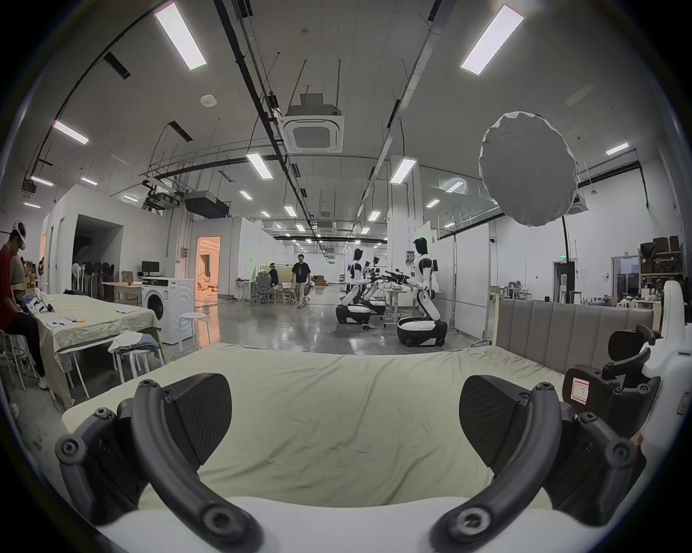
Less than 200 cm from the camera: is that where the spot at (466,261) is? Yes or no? No.
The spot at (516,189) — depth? Somewhere near 106 cm.
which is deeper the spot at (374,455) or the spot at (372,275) Probably the spot at (372,275).
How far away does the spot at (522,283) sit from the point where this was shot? It's about 818 cm away.
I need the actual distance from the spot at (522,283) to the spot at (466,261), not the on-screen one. About 887 cm.
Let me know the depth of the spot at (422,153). That's 585 cm.
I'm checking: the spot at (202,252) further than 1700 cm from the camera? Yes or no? No.
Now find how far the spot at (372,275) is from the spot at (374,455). I get 402 cm.
